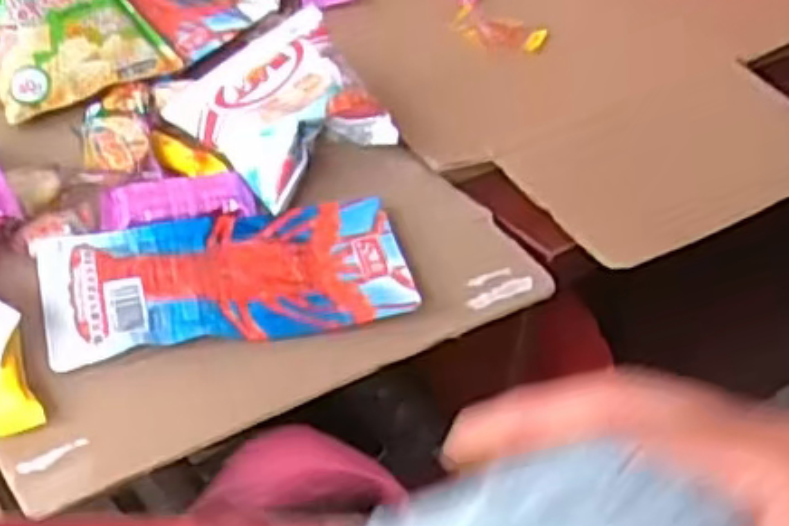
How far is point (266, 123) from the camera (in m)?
0.610
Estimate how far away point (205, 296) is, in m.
0.564
